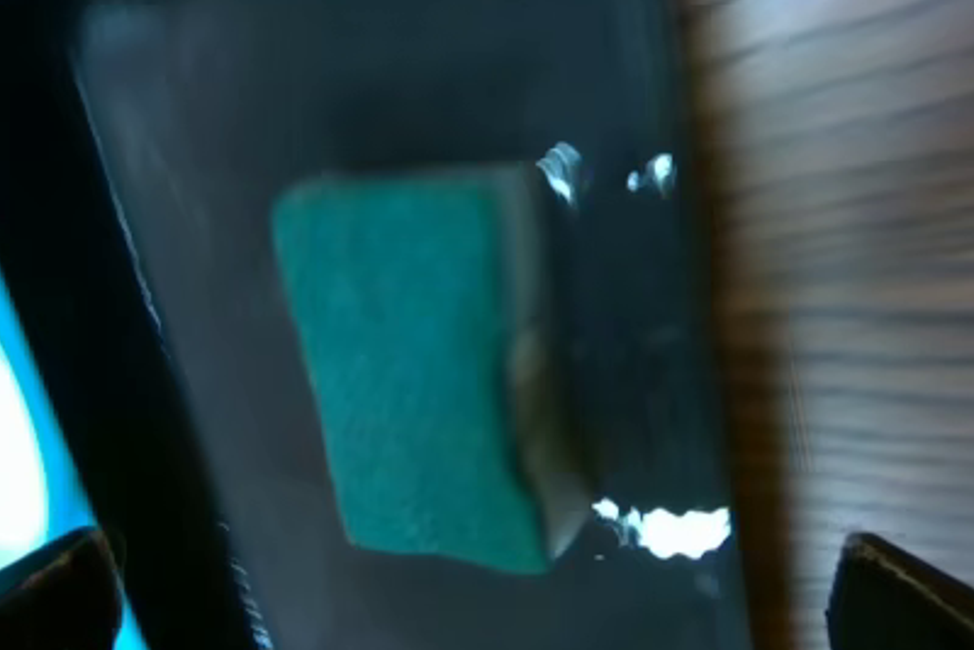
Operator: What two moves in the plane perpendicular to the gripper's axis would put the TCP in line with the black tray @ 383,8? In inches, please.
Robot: 0.8 in to the left, 2.1 in up.
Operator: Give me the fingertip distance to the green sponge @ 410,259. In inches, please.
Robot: Approximately 3.1 in.
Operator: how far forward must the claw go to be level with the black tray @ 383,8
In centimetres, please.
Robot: Approximately 11.5 cm.
